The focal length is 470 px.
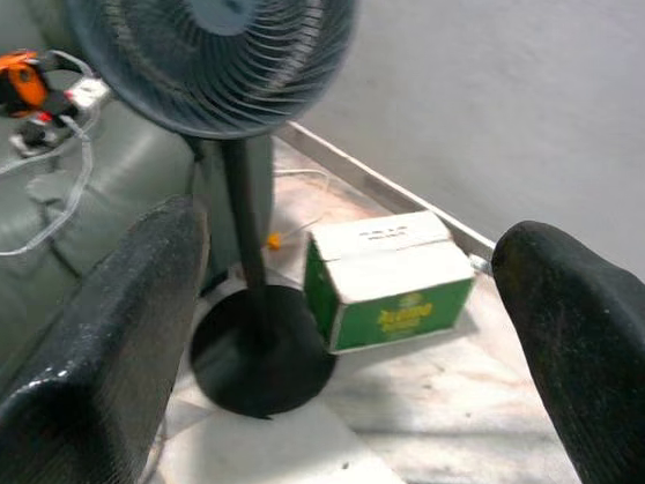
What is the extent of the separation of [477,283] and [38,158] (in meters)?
0.892

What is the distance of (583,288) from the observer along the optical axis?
0.234 feet

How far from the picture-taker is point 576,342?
0.238 feet

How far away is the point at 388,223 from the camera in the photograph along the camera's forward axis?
95.6 cm

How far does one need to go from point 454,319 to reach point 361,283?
0.249 m

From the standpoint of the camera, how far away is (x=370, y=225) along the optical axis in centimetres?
94.6

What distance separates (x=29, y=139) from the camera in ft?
2.345

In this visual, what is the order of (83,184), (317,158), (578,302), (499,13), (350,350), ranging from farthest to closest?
1. (317,158)
2. (350,350)
3. (499,13)
4. (83,184)
5. (578,302)

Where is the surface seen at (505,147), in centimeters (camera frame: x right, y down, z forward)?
(35.6, -18.4, 90.4)

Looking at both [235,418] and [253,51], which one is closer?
[253,51]

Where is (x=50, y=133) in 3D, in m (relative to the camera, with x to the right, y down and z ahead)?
(-0.422, -0.168, 0.721)

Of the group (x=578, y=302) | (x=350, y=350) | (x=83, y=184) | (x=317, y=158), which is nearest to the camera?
(x=578, y=302)

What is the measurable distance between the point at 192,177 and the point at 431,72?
53.3cm

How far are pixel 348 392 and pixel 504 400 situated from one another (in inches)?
11.55

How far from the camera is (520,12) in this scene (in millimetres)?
763

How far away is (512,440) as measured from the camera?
83.9cm

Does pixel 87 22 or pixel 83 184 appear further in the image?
pixel 83 184

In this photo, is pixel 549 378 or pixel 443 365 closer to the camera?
pixel 549 378

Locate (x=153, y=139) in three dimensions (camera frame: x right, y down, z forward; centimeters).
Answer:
(-25.4, -15.4, 69.9)

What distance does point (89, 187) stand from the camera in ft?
2.119

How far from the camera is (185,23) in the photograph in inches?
15.41

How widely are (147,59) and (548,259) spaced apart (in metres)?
0.403

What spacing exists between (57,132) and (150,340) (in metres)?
0.783
